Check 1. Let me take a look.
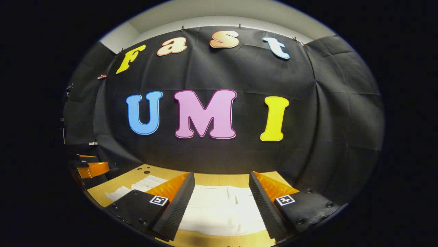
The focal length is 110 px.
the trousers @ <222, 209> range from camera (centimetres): 31.7
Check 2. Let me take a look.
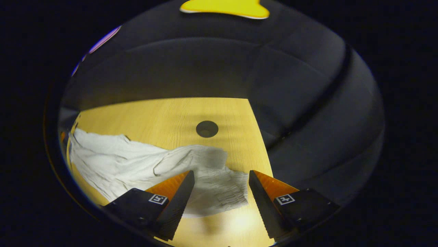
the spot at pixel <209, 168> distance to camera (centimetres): 16.8
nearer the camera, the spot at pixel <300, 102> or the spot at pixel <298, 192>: spot at pixel <298, 192>
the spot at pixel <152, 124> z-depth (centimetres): 21.4
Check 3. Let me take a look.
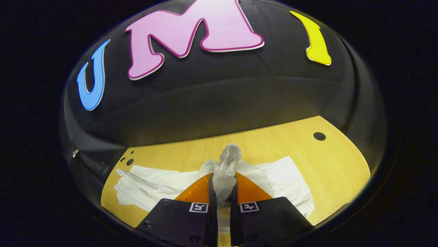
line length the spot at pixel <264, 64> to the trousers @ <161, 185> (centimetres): 51.9
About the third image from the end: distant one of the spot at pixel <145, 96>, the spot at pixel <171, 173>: spot at pixel <171, 173>
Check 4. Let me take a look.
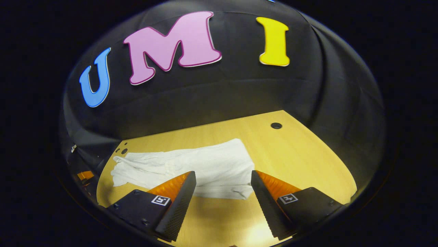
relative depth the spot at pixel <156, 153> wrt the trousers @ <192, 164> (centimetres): 9.8
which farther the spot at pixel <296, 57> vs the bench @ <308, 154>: spot at pixel <296, 57>
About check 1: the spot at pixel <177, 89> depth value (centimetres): 54.5
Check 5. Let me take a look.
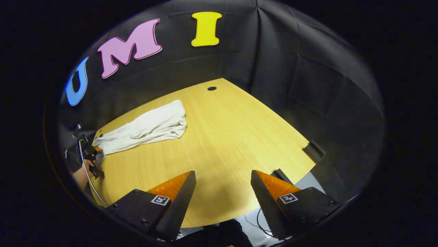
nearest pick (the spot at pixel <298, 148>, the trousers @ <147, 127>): spot at pixel <298, 148>
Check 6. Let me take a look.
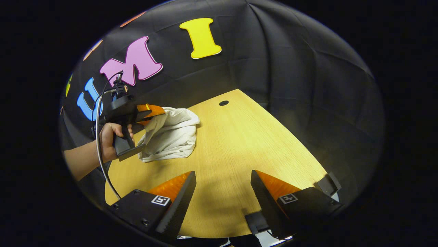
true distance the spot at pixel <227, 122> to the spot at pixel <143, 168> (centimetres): 45.7
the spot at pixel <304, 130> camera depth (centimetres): 61.1
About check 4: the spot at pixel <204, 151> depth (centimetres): 38.5
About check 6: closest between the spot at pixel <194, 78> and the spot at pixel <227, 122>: spot at pixel <227, 122>
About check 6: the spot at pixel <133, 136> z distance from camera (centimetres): 71.6
